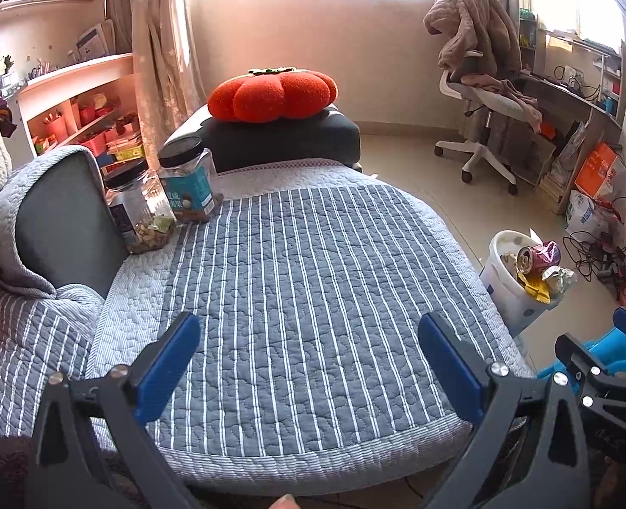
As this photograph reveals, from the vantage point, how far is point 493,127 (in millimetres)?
1277

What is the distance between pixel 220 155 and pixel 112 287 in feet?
1.429

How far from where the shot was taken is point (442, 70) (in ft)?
4.273

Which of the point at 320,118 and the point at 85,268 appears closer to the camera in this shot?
the point at 85,268

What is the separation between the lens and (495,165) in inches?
45.86

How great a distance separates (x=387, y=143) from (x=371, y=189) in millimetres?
1138

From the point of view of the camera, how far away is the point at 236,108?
53.5 centimetres

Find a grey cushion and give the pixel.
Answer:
[65, 225]

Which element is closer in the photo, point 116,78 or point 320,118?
point 320,118

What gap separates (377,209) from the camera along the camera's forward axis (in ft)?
1.702

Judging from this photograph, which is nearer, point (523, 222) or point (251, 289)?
point (251, 289)

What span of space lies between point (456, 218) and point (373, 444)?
967 mm

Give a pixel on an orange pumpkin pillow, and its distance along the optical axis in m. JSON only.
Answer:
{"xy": [273, 96], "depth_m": 0.518}

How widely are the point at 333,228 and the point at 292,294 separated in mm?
162

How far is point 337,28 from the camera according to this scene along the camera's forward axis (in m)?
1.123

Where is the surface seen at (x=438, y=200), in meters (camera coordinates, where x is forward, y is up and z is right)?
(1.043, 0.232, 0.557)

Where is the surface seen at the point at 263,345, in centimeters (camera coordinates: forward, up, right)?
(31.7, -11.8, -6.3)

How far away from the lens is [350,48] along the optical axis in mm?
1225

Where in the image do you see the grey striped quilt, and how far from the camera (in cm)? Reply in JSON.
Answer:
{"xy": [302, 280], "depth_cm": 39.6}

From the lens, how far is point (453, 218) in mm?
955
